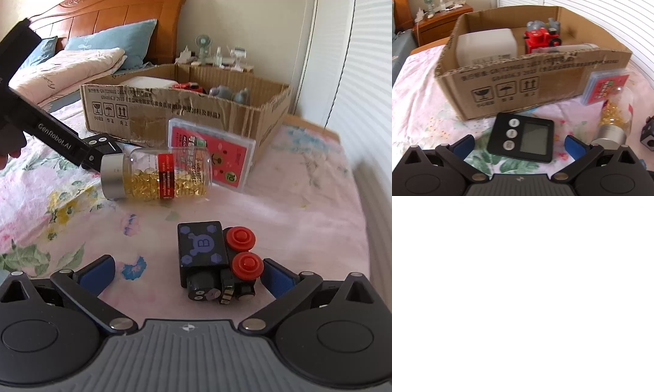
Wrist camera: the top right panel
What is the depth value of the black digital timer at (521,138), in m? 0.146 meters
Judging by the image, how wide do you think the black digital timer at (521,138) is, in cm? 6.9 centimeters
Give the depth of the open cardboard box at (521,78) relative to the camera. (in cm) 13.3 centimeters
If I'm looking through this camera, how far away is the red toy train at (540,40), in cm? 17.7 centimeters
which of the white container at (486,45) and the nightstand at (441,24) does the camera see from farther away The nightstand
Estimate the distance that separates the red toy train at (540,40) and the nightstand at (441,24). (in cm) 96.4 centimeters
